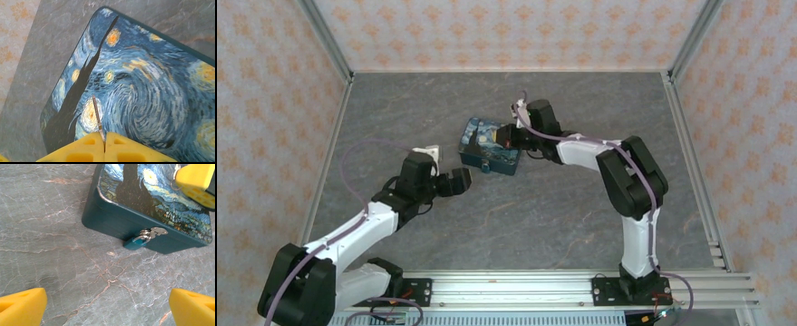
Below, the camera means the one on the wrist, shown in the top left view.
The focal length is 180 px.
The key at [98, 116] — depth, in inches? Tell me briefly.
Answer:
Measured from the camera, the key at [98, 116] is 4.4 in away.
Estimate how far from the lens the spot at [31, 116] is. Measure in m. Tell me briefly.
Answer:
Along the camera's viewing axis, the spot at [31, 116] is 0.381 m out.
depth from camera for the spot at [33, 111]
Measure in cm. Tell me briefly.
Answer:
The spot at [33, 111] appears at a camera distance of 37.8 cm.
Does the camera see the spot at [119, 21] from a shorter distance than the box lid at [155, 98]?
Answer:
no
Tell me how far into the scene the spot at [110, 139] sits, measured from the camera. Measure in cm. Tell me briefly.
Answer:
The spot at [110, 139] is at a depth of 8.3 cm.
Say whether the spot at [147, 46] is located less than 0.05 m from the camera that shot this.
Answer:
no
